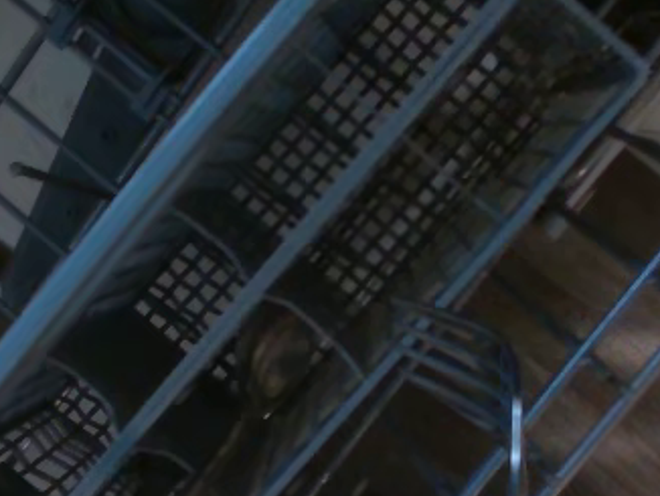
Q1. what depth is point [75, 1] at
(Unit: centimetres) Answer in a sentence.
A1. From the lens, point [75, 1] is about 47.5 centimetres away.

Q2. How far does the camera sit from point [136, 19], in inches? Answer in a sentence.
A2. From the lens, point [136, 19] is about 19.1 inches away.

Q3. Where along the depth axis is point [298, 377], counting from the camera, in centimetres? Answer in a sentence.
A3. The camera is separated from point [298, 377] by 43.1 centimetres.

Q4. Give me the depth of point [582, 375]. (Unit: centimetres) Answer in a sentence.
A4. The distance between the lens and point [582, 375] is 123.1 centimetres.

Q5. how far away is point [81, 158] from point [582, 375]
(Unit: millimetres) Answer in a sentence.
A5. From point [582, 375] to point [81, 158] it is 821 millimetres.

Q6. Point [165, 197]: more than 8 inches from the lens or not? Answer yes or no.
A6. yes

